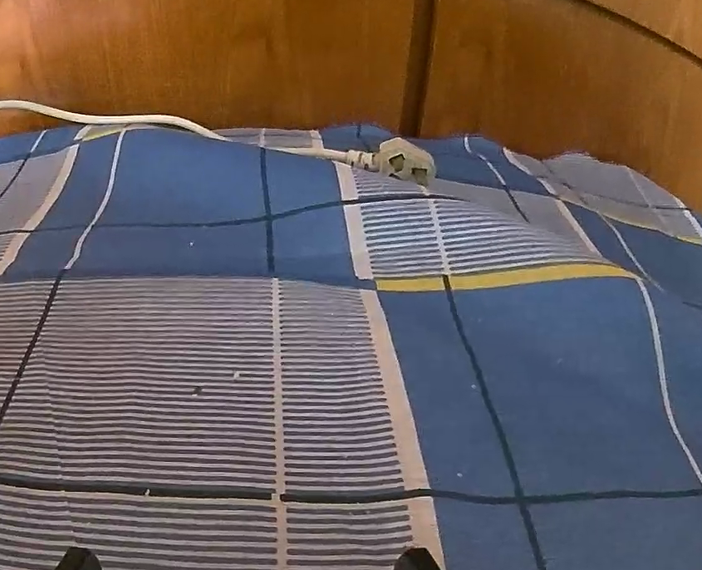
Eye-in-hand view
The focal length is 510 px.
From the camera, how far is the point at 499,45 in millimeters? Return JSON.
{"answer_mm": 397}

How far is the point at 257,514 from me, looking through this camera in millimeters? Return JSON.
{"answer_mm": 125}

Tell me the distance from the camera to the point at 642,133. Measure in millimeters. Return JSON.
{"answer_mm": 449}

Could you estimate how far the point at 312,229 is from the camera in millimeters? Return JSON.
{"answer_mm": 246}

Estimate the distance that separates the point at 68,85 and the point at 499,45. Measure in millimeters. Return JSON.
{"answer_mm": 355}

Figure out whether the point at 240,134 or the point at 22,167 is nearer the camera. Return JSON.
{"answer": "point at 22,167"}

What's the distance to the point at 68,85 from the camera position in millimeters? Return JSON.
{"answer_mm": 359}

